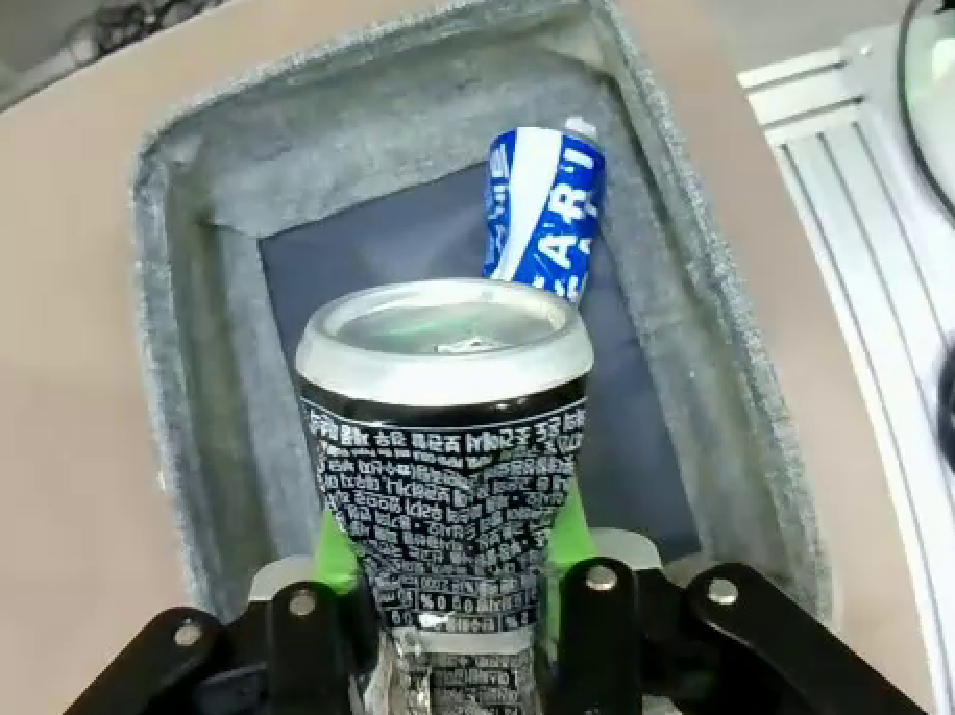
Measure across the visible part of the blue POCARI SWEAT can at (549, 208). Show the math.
Actual span ~ 4.8 cm
Opposite edges: (486, 207), (598, 210)
Span in pixels = sqrt((598 - 486)**2 + (210 - 207)**2) = 112 px
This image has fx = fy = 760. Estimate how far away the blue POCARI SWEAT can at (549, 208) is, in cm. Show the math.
Distance from the camera = focal length * actual span / span in pixels = 760 * 4.8 / 112 = 32.6 cm
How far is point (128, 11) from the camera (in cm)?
135.8
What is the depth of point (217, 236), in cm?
36.9
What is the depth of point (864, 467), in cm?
29.4
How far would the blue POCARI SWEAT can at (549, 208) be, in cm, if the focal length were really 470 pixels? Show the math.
Distance from the camera = focal length * actual span / span in pixels = 470 * 4.8 / 112 = 20.1 cm
